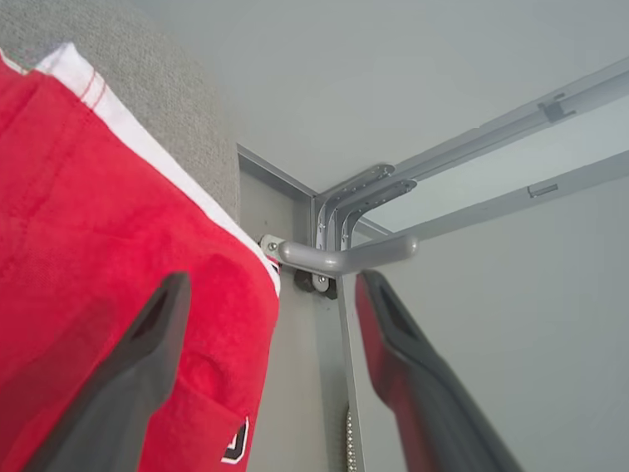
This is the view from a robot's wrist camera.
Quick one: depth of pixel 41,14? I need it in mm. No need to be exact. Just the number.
198

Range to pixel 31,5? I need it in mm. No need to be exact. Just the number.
196

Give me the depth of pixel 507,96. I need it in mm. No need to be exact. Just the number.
646

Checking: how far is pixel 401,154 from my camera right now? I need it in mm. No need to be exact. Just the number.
757

